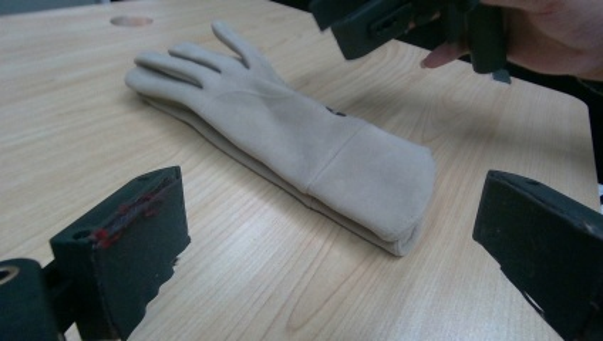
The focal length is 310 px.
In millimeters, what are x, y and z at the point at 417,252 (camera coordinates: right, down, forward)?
(63, 45, 169)

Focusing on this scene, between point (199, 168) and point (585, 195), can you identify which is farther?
point (585, 195)

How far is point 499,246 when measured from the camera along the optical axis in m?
0.08

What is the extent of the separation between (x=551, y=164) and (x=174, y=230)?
0.965ft

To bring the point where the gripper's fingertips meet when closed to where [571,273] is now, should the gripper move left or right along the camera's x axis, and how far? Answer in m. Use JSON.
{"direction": "right", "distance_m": 0.046}

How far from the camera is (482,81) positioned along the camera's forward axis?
374 mm

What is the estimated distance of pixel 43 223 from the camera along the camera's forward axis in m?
0.15

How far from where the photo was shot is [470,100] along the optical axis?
328mm

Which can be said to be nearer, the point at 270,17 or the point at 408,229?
the point at 408,229

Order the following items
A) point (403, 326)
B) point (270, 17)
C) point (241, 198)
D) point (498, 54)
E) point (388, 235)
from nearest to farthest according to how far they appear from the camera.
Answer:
point (403, 326), point (388, 235), point (241, 198), point (498, 54), point (270, 17)

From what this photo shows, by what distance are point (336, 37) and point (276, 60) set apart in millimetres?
185

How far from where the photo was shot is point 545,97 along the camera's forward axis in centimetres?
35.7

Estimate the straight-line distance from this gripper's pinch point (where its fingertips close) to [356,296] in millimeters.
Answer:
63

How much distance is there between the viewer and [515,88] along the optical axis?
1.205 feet

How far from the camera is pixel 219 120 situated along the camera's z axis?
0.21 m

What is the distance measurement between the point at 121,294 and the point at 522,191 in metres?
0.09

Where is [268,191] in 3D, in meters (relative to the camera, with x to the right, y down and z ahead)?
(-0.021, 0.013, 0.192)

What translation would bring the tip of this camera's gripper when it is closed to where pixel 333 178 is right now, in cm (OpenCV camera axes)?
(0.9, -0.3, 6.7)

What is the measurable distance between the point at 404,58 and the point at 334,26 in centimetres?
26.3

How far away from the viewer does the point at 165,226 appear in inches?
3.01

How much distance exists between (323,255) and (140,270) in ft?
0.35

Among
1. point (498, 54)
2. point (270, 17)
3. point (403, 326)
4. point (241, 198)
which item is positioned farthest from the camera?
point (270, 17)

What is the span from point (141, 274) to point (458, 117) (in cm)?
30.3

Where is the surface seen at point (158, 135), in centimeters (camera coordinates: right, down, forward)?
(-10.3, -2.5, 22.1)

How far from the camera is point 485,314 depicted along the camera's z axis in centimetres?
14.5

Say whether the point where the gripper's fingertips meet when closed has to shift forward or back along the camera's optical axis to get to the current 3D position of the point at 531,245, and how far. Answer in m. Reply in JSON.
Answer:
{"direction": "back", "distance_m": 0.041}

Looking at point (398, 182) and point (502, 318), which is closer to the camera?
point (502, 318)
